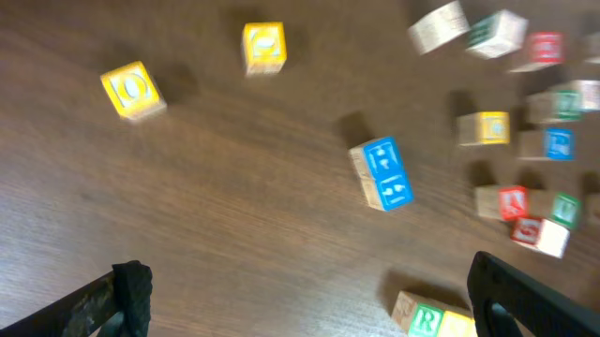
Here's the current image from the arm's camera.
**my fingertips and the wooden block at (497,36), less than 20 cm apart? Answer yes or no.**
no

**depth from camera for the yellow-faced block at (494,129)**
29.0 cm

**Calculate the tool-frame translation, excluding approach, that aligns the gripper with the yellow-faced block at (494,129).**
18.7 cm to the right and 2.1 cm down

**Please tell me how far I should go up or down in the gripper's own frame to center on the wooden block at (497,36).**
5.9 cm up

